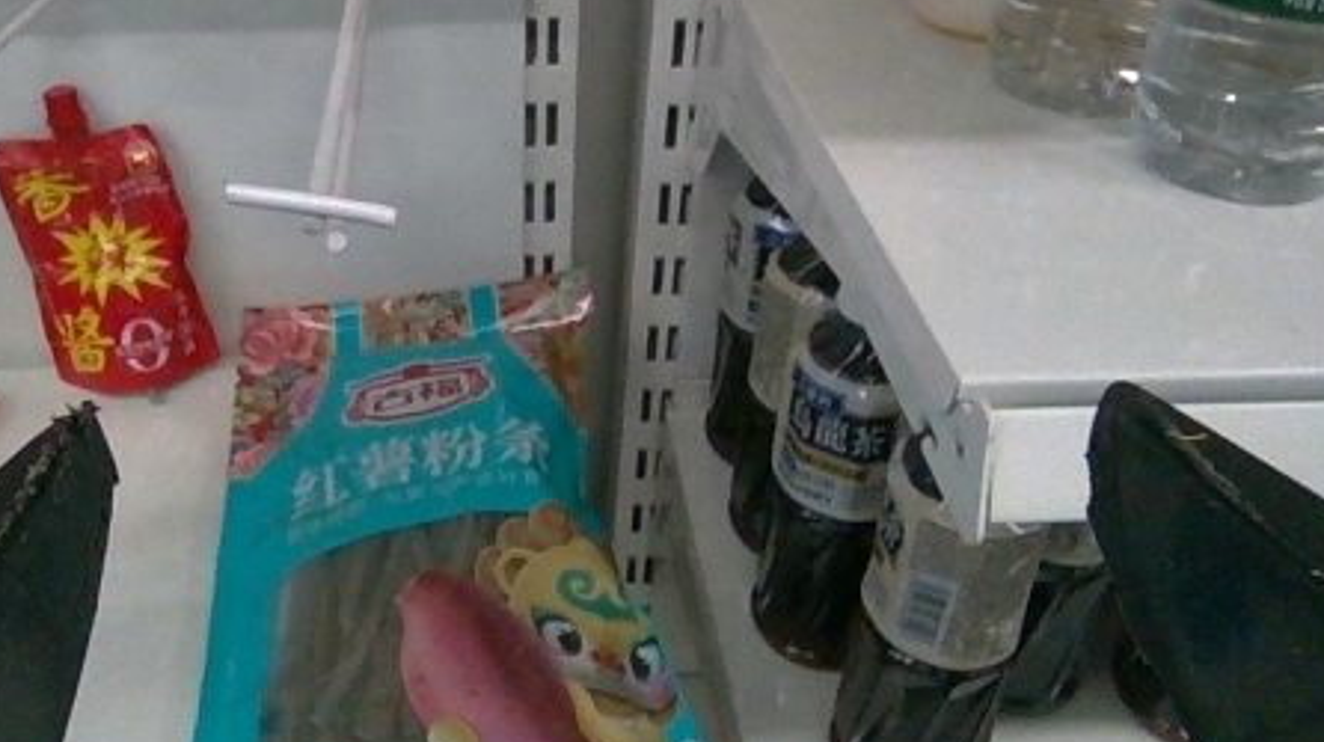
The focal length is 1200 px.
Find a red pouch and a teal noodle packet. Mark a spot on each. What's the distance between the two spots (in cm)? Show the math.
Red pouch: at (90, 197), depth: about 62.5 cm
Teal noodle packet: at (440, 693), depth: about 44.4 cm
Gap across the image: about 26.5 cm
Depth gap = 62.5 - 44.4 = 18.1 cm
Total distance = sqrt(gap across the image^2 + depth gap^2) = sqrt(26.5^2 + 18.1^2) = 32.1 cm
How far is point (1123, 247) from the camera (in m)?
0.35
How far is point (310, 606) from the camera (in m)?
0.50
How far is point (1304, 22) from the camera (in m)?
0.34
